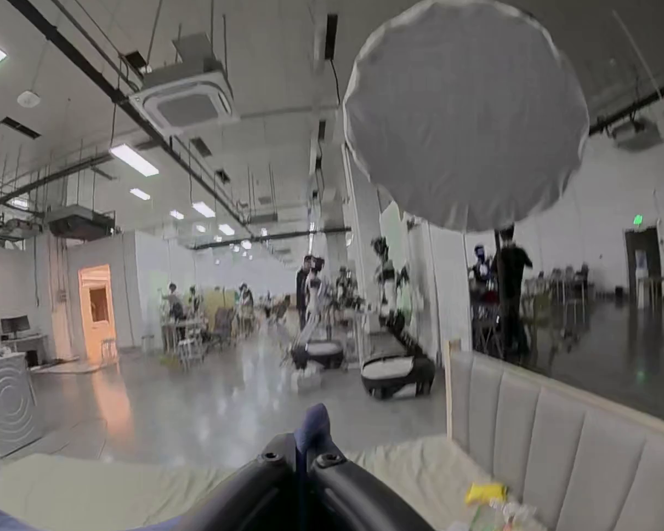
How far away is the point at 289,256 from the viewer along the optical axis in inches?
298.16

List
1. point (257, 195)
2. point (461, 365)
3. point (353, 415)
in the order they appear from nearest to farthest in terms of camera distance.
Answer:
point (461, 365) → point (353, 415) → point (257, 195)

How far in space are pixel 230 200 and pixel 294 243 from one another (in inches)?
81.43

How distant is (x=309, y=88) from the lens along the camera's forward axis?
222.08 inches

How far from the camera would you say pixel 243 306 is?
6805 mm

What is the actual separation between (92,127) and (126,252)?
9.979 ft

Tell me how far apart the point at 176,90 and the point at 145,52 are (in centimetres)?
246.2

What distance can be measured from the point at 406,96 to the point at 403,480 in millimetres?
1218

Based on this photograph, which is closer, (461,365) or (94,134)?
(461,365)

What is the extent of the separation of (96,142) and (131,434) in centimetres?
634.4

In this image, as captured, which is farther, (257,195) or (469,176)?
(257,195)

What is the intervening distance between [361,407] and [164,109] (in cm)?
371.9

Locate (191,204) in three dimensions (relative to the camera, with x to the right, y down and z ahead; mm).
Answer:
(-3505, -1636, 7289)

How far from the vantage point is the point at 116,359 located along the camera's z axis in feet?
17.889

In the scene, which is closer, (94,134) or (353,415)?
(353,415)

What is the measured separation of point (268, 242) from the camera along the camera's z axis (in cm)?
743.3

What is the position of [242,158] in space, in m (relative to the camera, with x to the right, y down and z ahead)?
(-2.336, -2.933, 7.898)

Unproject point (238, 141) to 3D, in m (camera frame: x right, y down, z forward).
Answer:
(-2.212, -3.118, 7.100)

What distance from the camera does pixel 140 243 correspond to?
6397 millimetres

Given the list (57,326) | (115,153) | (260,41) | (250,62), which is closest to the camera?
(115,153)

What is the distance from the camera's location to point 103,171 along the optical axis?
20.082 feet

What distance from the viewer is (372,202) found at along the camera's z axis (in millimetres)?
6125

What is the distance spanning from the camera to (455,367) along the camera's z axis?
102.8cm
